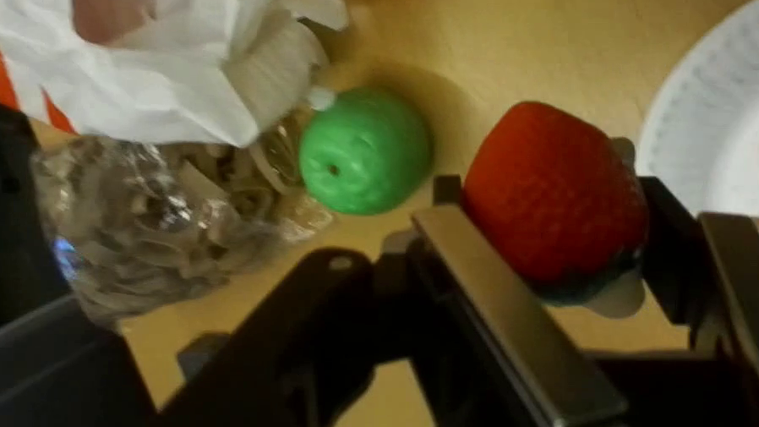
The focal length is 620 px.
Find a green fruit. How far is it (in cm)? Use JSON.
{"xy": [367, 155], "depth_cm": 35.4}
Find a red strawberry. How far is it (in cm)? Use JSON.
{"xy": [554, 203], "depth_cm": 12.7}
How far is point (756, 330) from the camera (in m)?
0.09
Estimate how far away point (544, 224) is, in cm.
12.6
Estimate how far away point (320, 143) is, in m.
0.36
